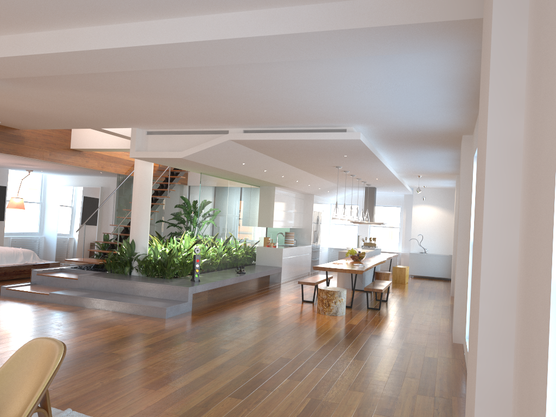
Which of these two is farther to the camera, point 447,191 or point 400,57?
point 447,191

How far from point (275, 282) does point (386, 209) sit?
5.91 m

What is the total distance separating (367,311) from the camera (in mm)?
8199

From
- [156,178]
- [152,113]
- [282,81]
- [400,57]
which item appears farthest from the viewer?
[156,178]

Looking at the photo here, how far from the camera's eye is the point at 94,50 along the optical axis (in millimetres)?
3553

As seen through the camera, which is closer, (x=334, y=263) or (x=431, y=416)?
(x=431, y=416)

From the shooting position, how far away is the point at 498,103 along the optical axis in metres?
1.84

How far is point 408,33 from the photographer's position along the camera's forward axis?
2924mm

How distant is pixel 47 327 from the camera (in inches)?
230

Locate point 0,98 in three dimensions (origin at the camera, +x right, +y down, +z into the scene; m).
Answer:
(-3.26, -1.30, 5.65)

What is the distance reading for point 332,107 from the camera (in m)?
5.19

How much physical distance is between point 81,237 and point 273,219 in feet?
17.0

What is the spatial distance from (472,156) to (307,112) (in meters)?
2.21

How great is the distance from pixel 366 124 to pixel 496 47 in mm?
4133

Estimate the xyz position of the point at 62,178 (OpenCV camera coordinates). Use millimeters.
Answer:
(-5836, -802, 13052)

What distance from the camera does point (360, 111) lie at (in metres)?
5.32

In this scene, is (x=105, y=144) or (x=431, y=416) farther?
(x=105, y=144)

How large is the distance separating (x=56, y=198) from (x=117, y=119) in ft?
25.0

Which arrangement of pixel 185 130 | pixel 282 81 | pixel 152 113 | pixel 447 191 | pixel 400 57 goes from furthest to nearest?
pixel 447 191 → pixel 185 130 → pixel 152 113 → pixel 282 81 → pixel 400 57

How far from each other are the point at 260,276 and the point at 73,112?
5184mm

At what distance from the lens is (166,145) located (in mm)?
7094

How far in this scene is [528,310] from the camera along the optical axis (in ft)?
4.97

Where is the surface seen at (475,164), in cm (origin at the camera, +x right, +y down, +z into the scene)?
(233, -52, 568)
